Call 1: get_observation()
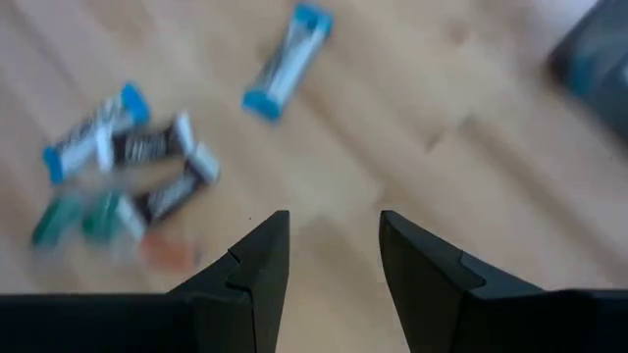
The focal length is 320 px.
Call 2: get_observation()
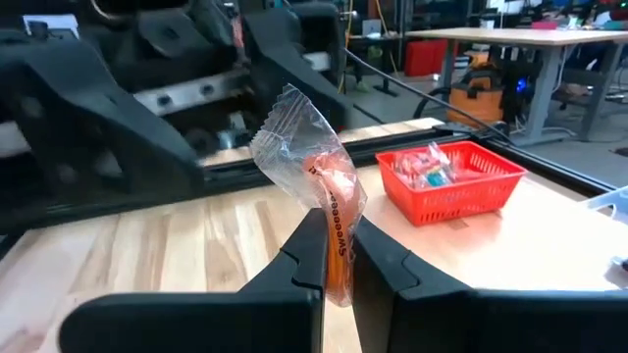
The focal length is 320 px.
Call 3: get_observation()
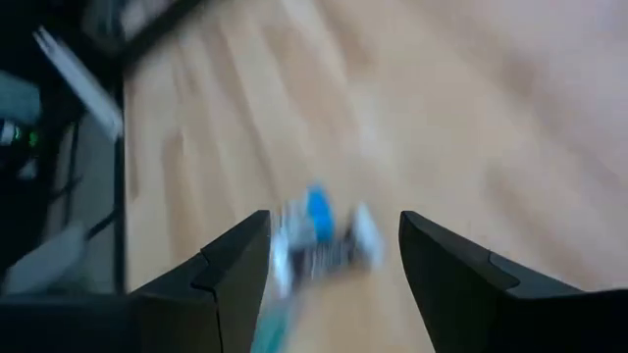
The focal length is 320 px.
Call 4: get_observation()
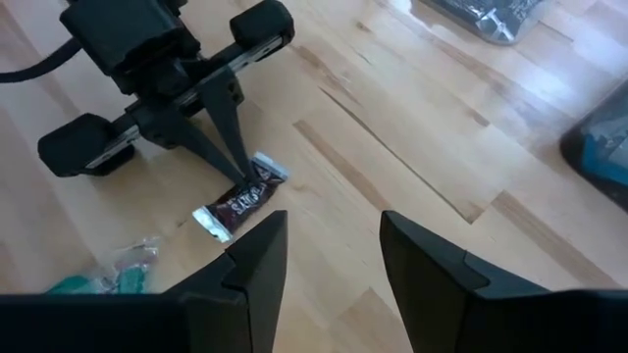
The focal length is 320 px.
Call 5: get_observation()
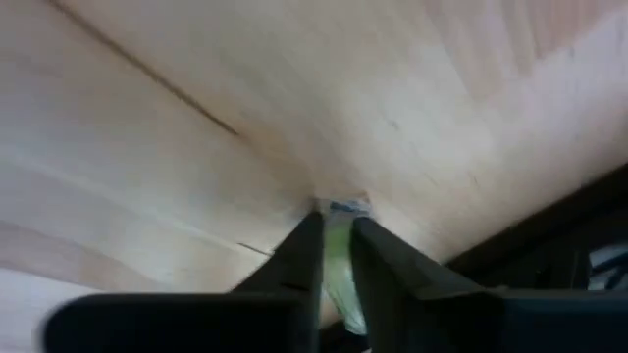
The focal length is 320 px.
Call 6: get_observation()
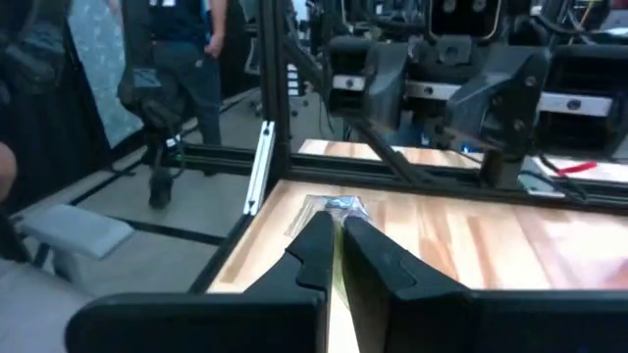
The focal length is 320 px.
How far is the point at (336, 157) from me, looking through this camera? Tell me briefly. The depth of the point at (336, 157) is 60.6 cm.
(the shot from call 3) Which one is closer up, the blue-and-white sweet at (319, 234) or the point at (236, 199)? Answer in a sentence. The nearer to the camera, of the blue-and-white sweet at (319, 234) and the point at (236, 199), is the blue-and-white sweet at (319, 234).
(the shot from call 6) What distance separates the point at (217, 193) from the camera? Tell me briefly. The camera depth at the point at (217, 193) is 213.4 cm.
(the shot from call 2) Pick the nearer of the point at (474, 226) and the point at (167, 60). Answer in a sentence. Comparing how far the point at (474, 226) and the point at (167, 60) are from the camera, the nearer is the point at (167, 60).
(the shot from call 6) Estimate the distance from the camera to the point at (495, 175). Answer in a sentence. The distance from the camera to the point at (495, 175) comes out to 48.6 cm.
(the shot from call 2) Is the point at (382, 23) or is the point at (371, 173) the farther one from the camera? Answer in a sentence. For the point at (382, 23) versus the point at (371, 173), the deeper object is the point at (382, 23).
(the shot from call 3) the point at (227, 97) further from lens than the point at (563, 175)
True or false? true
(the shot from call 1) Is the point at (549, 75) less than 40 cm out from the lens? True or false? true
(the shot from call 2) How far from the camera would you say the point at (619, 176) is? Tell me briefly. The depth of the point at (619, 176) is 208.8 cm.
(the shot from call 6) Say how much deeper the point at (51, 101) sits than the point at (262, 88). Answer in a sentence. From the viewpoint, the point at (51, 101) is farther than the point at (262, 88) by approximately 152.7 cm.
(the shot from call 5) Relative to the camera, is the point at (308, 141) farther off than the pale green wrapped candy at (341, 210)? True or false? false
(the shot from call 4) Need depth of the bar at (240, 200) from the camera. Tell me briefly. The bar at (240, 200) is at a depth of 23.9 cm.
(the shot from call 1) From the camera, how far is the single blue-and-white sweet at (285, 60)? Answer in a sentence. The depth of the single blue-and-white sweet at (285, 60) is 24.8 cm.
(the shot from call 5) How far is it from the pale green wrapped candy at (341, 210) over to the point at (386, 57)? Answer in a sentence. The 3D distance between the pale green wrapped candy at (341, 210) and the point at (386, 57) comes to 5.3 cm.
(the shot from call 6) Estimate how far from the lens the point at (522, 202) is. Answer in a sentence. Looking through the camera, the point at (522, 202) is about 48.5 cm away.
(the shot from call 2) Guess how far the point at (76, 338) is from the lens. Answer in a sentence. The point at (76, 338) lies at roughly 3.6 cm from the camera.
